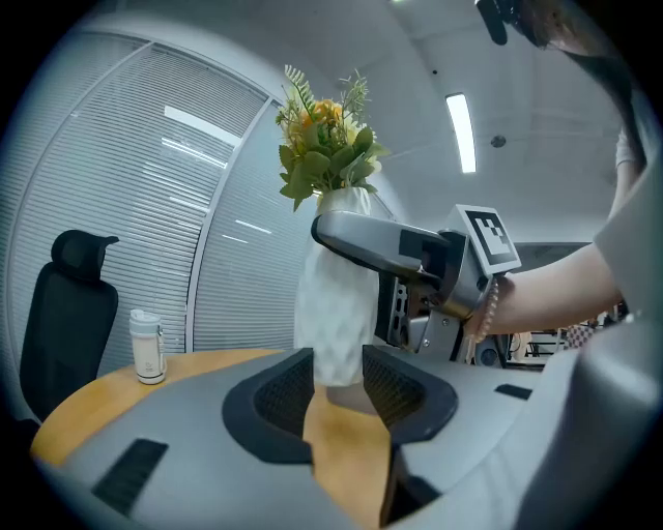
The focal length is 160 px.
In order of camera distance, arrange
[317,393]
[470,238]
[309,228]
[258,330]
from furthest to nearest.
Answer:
[309,228] > [258,330] > [317,393] > [470,238]

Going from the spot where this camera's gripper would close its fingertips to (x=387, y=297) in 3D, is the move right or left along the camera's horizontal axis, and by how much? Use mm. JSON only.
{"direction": "right", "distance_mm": 54}

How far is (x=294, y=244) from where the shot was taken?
991 mm

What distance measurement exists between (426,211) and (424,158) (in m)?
1.081

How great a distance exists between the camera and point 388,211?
2.199 m

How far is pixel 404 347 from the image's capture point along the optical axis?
12.1cm

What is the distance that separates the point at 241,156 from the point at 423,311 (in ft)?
3.493

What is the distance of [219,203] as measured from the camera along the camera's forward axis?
641 millimetres

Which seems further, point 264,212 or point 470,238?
point 264,212

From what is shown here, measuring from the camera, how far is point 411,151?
1.731 meters

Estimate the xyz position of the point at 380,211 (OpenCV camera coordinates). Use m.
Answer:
(0.643, -0.749, 2.012)

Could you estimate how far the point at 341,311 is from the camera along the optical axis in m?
0.112

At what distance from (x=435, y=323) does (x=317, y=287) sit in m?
0.097

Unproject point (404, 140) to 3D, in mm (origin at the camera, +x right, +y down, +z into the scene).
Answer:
(1159, -2068, 2007)

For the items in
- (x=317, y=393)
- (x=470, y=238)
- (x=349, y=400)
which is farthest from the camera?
(x=317, y=393)

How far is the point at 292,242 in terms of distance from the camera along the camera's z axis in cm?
97.6

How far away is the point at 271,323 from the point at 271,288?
210 mm

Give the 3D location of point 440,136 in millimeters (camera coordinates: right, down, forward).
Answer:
(1691, -2064, 1735)

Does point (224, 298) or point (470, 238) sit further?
point (224, 298)

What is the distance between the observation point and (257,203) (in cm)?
79.8

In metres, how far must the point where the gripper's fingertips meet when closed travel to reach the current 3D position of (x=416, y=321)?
0.059

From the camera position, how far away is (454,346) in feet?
0.336

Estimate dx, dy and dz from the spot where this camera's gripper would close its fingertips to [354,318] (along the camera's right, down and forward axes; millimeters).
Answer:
(8, -15, 2)

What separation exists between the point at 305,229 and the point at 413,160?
2664 mm

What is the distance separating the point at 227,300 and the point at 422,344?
835mm

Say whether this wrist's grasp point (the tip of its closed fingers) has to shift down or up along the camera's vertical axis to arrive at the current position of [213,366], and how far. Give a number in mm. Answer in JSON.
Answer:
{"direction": "down", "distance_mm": 283}

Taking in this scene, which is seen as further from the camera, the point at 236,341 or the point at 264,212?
the point at 264,212
